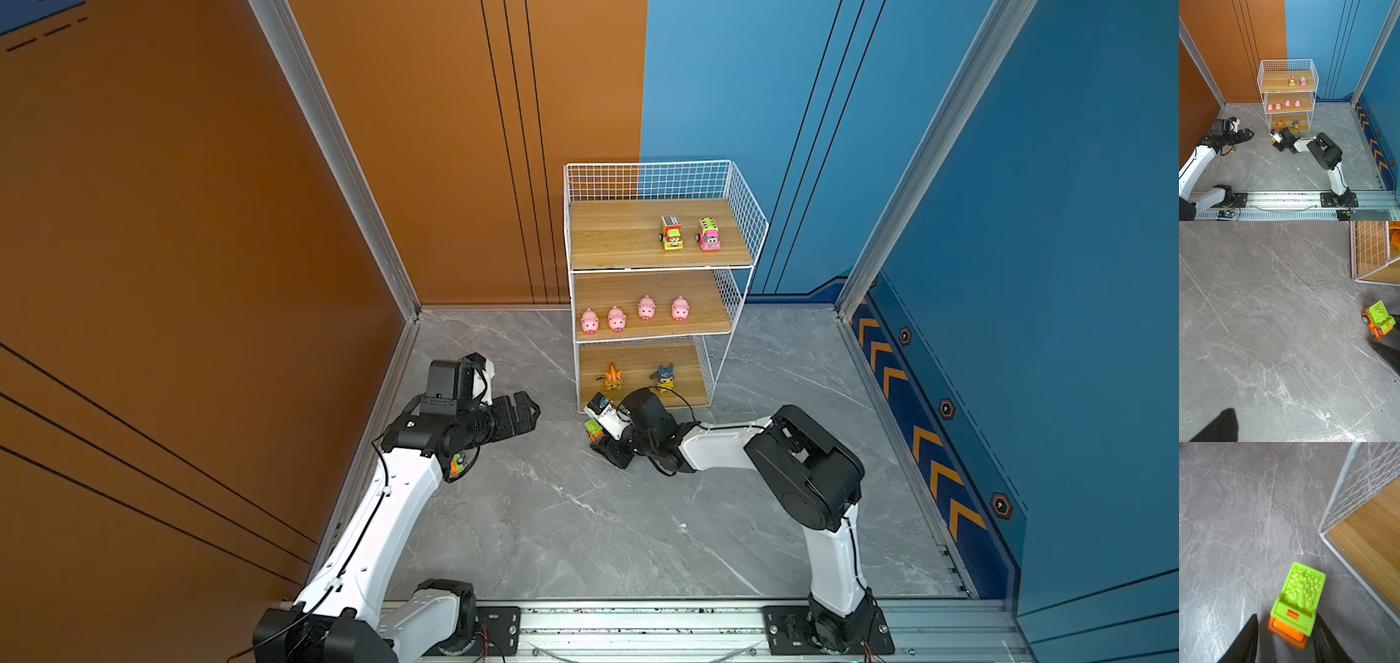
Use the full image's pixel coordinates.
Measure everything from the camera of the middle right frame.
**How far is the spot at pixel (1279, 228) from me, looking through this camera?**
Approximately 26.9 cm.

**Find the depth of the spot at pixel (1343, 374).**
Approximately 28.6 cm.

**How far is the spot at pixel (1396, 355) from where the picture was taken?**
Approximately 24.9 cm.

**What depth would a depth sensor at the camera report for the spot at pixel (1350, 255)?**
Approximately 28.8 cm.

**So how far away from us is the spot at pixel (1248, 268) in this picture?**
Approximately 26.2 cm.

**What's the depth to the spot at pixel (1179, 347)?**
Approximately 24.9 cm.

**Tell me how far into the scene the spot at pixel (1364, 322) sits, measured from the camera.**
Approximately 29.3 cm.

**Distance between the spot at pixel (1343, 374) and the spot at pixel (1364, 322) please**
Approximately 7.7 cm.

